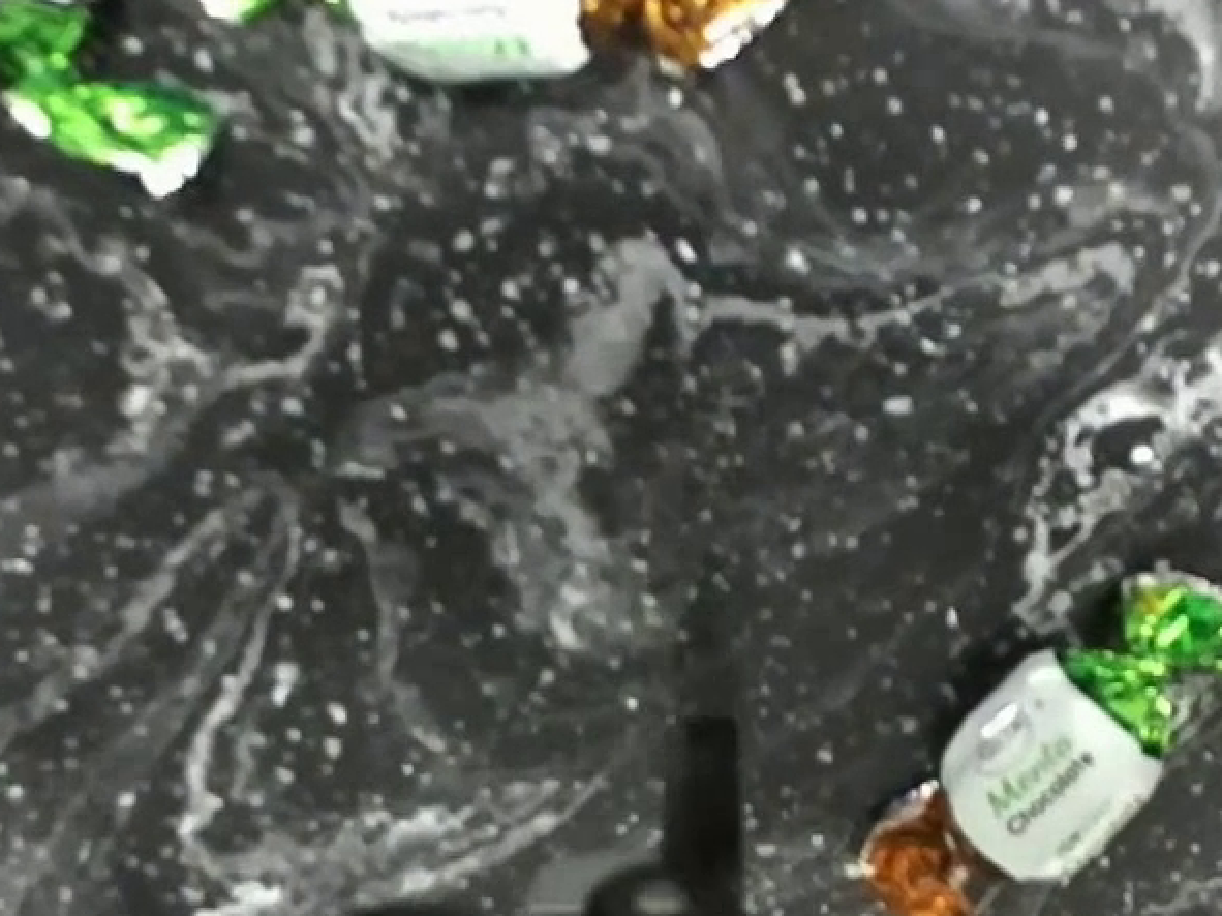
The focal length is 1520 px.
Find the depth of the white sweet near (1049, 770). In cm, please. 16.8 cm.
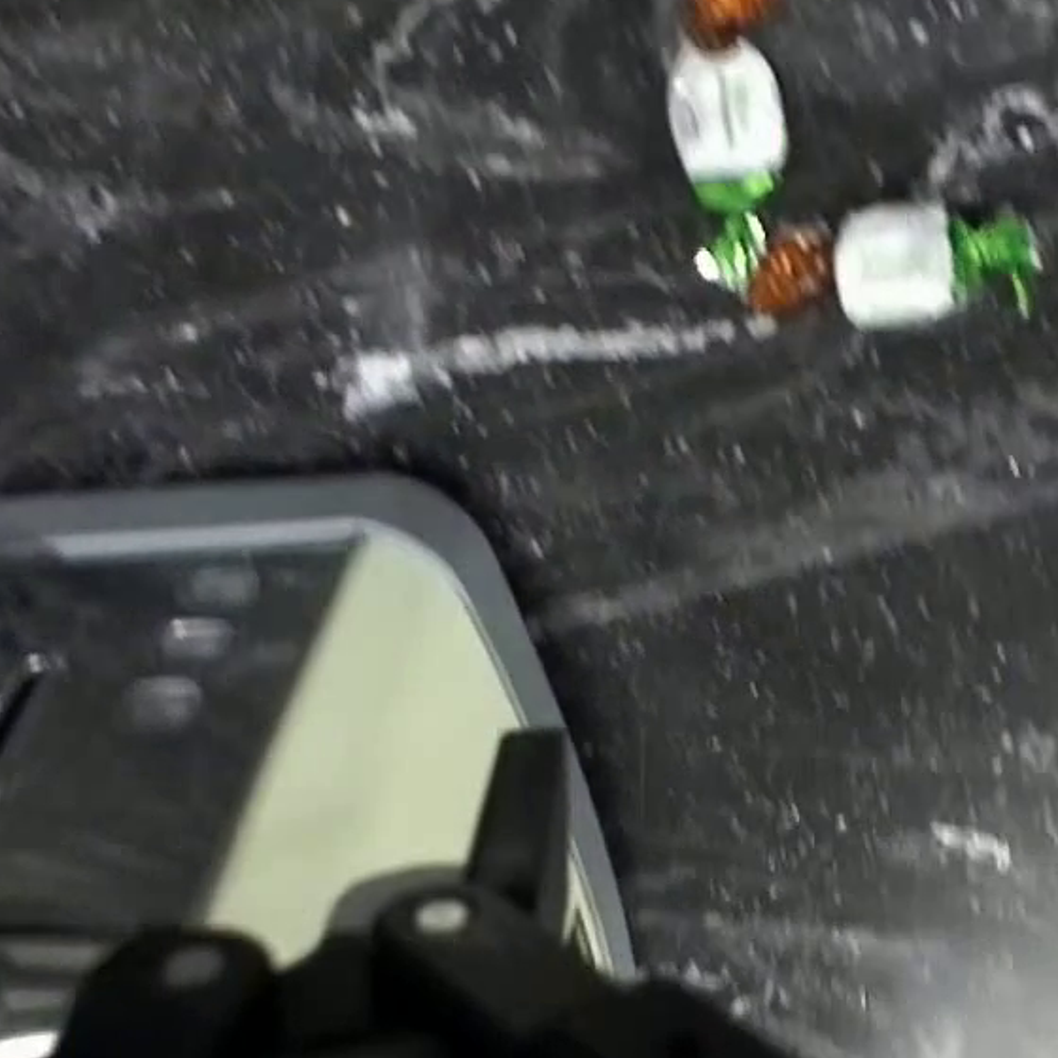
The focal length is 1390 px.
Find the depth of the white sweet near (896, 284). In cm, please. 26.9 cm.
